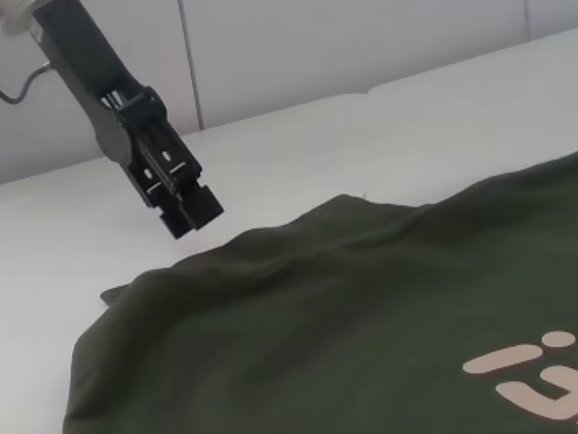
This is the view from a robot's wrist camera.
**Question:** Which one is farther, camera-wise: the surface at (261, 0) or the surface at (217, 281)?
**Answer:** The surface at (261, 0)

**Question:** Which one is farther, camera-wise: the surface at (452, 378) or the surface at (268, 281)?
**Answer:** The surface at (268, 281)

**Question:** Which one is farther, camera-wise: the surface at (531, 158) or the surface at (513, 204)?
**Answer:** The surface at (531, 158)

**Question:** Let me know the depth of the surface at (36, 244).
**Answer:** 675 mm

**Question:** Say how far the surface at (513, 204) is from the surface at (36, 244).
**Answer:** 315 mm

